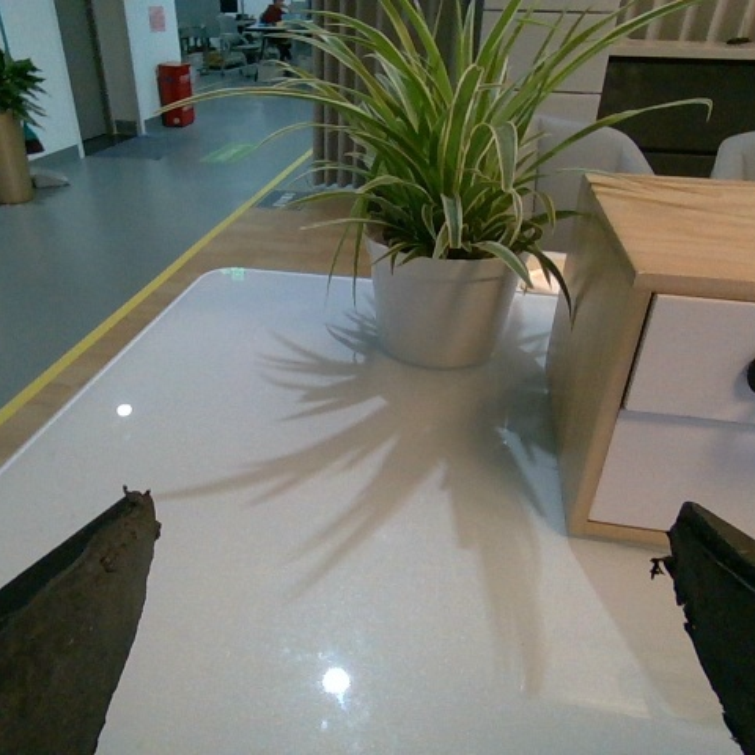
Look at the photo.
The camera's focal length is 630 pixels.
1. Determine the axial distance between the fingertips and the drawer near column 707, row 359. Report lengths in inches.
9.9 in in the pointing direction.
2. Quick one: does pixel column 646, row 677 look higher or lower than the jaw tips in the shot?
Pixel column 646, row 677 is lower in the shot.
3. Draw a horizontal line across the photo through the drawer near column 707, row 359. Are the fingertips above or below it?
The fingertips appear below the drawer near column 707, row 359 in the photo.
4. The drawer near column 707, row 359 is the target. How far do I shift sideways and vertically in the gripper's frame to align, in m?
Go 0.204 m right and 0.102 m down.
